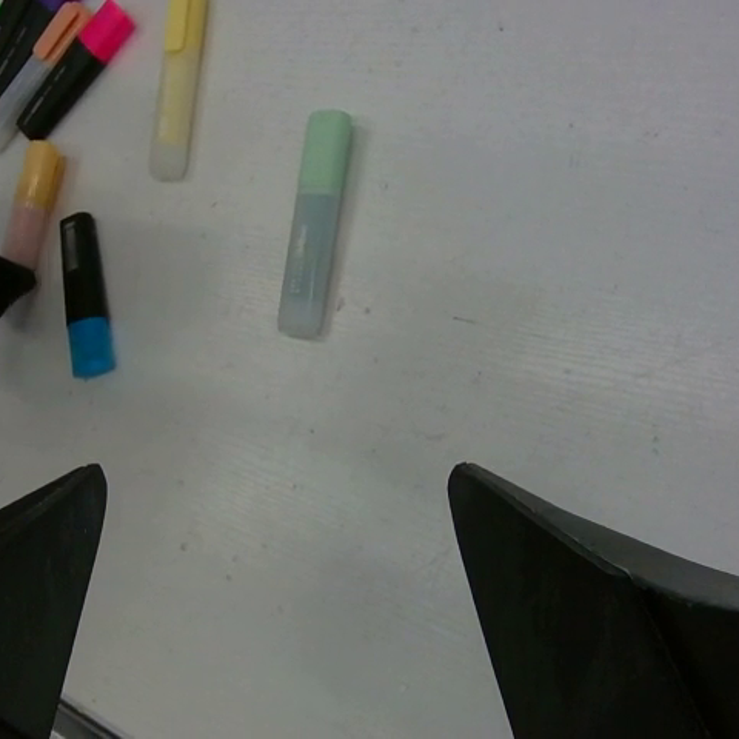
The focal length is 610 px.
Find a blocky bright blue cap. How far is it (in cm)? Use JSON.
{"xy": [90, 334], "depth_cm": 36.3}
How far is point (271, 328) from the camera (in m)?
0.331
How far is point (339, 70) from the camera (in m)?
0.328
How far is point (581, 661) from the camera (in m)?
0.084
